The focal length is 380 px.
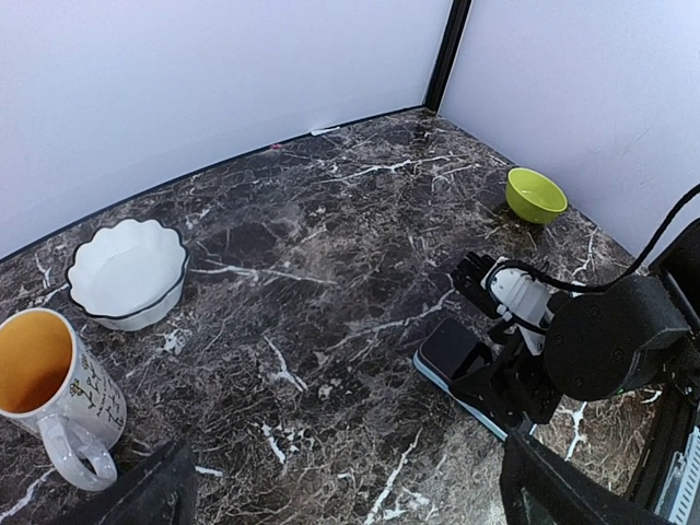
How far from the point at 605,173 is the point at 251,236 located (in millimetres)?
686

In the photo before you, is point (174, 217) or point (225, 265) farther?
point (174, 217)

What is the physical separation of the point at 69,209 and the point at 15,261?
0.11 metres

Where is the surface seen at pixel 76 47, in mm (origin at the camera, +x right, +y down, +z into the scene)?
(-311, -253, 311)

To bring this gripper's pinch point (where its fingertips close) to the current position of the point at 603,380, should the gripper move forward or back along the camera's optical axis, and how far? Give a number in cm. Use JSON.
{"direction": "forward", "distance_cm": 6.0}

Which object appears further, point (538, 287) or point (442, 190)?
point (442, 190)

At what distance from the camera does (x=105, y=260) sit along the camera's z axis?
1.245ft

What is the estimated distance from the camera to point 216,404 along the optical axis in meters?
0.32

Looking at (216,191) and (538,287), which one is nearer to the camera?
(538,287)

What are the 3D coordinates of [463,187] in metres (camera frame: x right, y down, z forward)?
(0.207, -0.130, 0.607)

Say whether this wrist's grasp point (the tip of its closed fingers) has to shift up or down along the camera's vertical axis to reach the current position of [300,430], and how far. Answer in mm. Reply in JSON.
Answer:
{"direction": "down", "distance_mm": 94}

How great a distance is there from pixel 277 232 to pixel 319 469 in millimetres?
289

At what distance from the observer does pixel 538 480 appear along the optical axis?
0.07 meters

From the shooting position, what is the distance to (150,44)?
377mm

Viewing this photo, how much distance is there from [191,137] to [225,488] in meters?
0.47

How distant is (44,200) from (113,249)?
15.4 centimetres

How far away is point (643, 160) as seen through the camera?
1.775 ft

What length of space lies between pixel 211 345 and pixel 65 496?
0.698ft

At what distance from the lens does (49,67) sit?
0.989 ft

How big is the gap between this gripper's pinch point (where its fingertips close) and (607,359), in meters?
0.14

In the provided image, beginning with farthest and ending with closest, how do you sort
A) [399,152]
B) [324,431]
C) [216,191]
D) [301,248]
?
[399,152], [216,191], [301,248], [324,431]

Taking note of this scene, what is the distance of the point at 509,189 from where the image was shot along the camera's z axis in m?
0.55

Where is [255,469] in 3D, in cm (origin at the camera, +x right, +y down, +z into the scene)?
(-7.3, 17.5, 28.1)

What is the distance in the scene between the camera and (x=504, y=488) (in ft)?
0.29

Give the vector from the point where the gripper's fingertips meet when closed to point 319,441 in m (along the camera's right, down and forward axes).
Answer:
(-0.021, 0.103, 0.215)

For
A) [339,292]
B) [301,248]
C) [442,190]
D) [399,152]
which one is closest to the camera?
[339,292]

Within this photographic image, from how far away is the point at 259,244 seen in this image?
452mm
